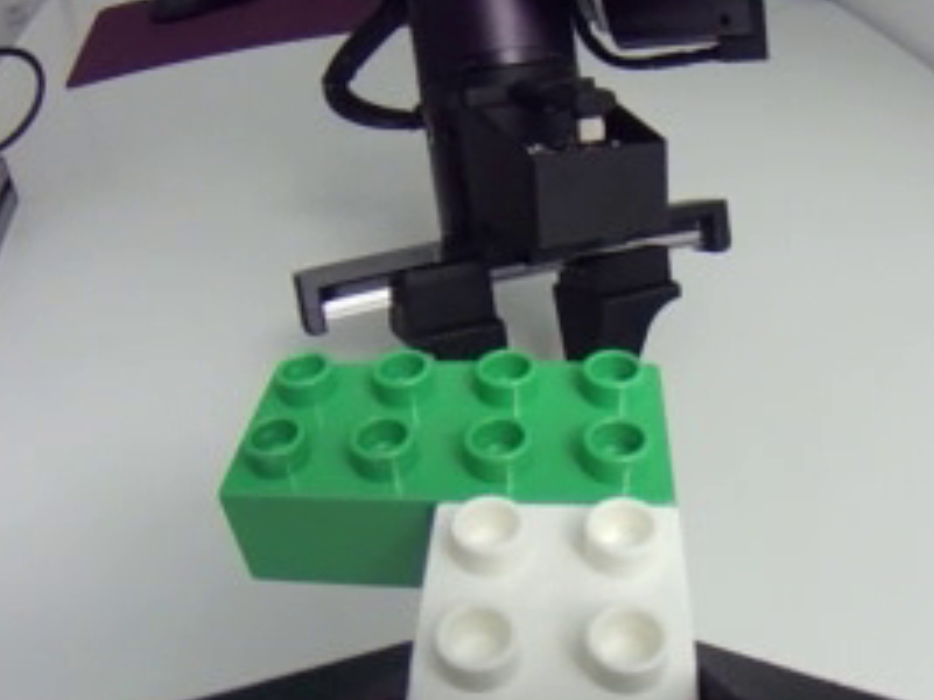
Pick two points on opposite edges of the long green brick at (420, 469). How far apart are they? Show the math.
True size ≈ 6.5 cm
Endpoints: (229, 469), (669, 469)
Size in the image = 669 − 229 = 440 px
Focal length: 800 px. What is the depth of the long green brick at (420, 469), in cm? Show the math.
Distance from the camera = focal length × true size / size in the image = 800 × 6.5 / 440 = 11.8 cm
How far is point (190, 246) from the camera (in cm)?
41.2
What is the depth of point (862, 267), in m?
0.46
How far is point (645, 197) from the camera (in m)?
0.21
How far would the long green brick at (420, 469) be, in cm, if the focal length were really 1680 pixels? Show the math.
Distance from the camera = focal length × true size / size in the image = 1680 × 6.5 / 440 = 24.8 cm
